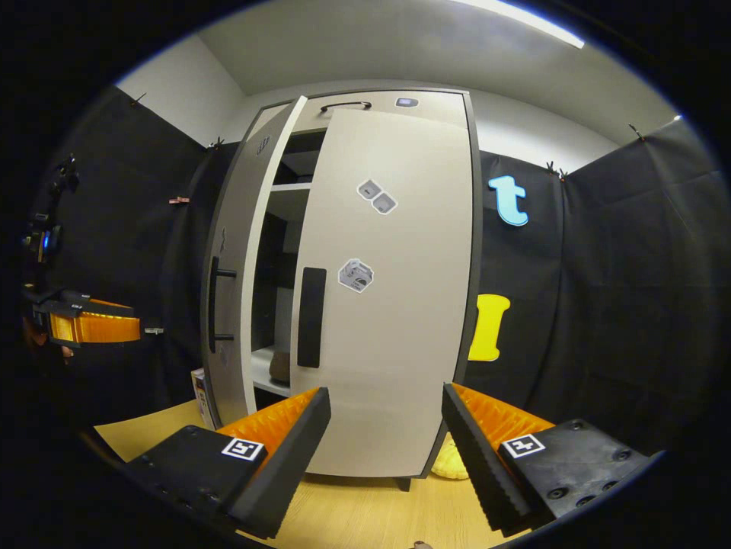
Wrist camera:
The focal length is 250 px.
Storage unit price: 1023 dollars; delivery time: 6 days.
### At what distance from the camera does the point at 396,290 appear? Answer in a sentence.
The estimated depth of the point at 396,290 from the camera is 368 mm.

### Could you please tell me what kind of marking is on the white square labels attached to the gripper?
Black-and-white square marker patterns

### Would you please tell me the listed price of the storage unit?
The listed price of the storage unit is 1023 dollars.

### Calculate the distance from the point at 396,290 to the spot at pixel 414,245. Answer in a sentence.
The distance separating the point at 396,290 and the spot at pixel 414,245 is roughly 85 mm.

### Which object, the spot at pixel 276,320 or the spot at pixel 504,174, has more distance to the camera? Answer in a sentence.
Comparing how far the spot at pixel 276,320 and the spot at pixel 504,174 are from the camera, the farther is the spot at pixel 504,174.

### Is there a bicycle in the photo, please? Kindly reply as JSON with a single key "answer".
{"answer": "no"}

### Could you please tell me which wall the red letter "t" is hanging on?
The letter "t" is actually blue, and it hangs on the black-covered wall to the right of the cabinet.

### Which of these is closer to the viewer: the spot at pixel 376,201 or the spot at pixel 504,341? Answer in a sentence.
Between the spot at pixel 376,201 and the spot at pixel 504,341, the one that comes first in depth is the spot at pixel 376,201.

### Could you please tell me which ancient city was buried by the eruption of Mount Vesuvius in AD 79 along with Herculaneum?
Pompeii

